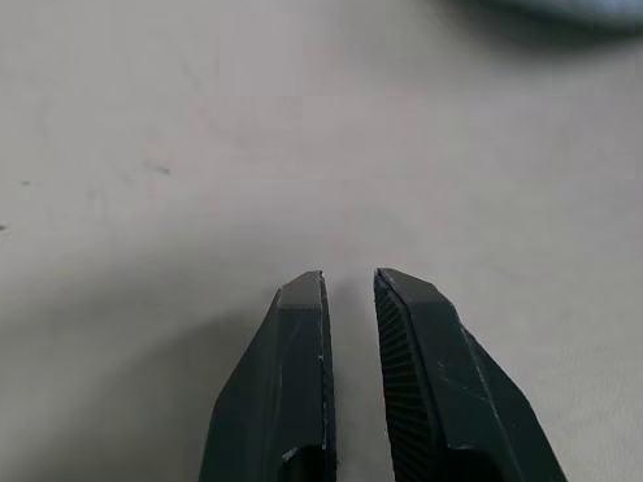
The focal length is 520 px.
Q1. Estimate depth: the surface at [176, 294]. In cm, please. Round it. Tell me briefly.
A1. Roughly 11 cm from the viewpoint.

Q2. Figure out the depth difference between the surface at [182, 81] and the closer surface at [437, 199]
In cm, please. Round it. Answer in a sentence.
A2. That's about 3 cm.

Q3. If you measured straight from the surface at [161, 235] to the surface at [182, 81] with a ruler, what would you get (cm)? Round it. Tell me briefly.
A3. ~7 cm

